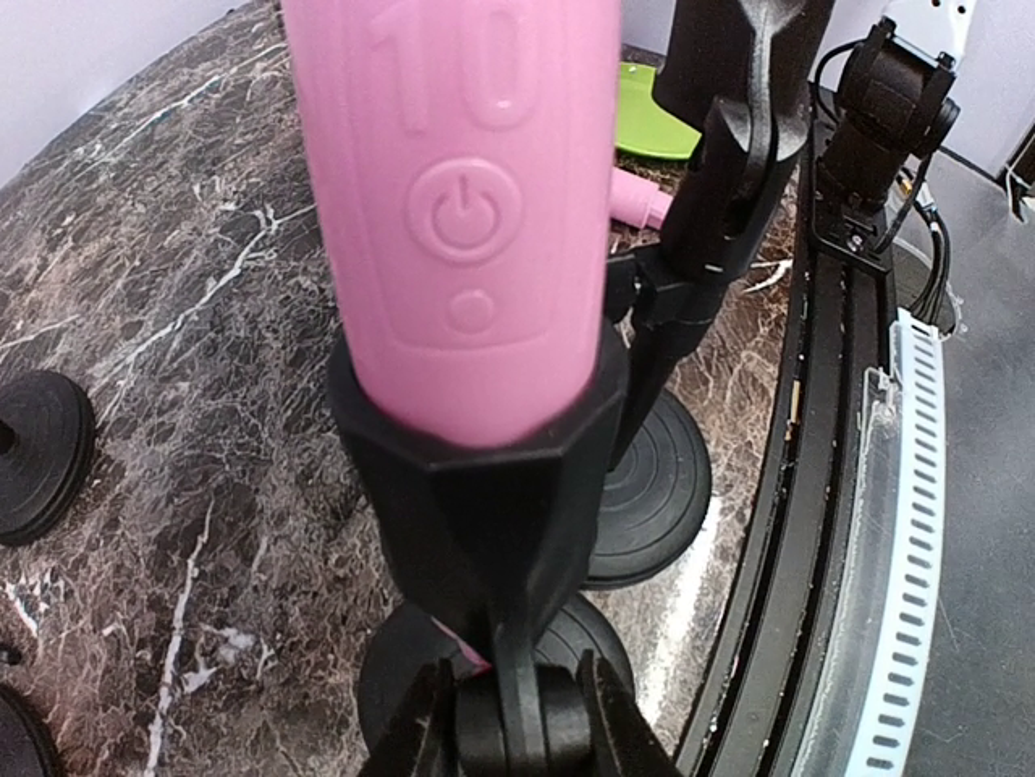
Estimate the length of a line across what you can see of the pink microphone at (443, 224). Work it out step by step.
Real span ≈ 3.0 cm
Endpoints: (322, 224), (607, 224)
Apparent span = 607 - 322 = 285 px
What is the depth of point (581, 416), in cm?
6.4
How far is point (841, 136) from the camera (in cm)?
34.9
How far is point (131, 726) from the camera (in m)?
0.18
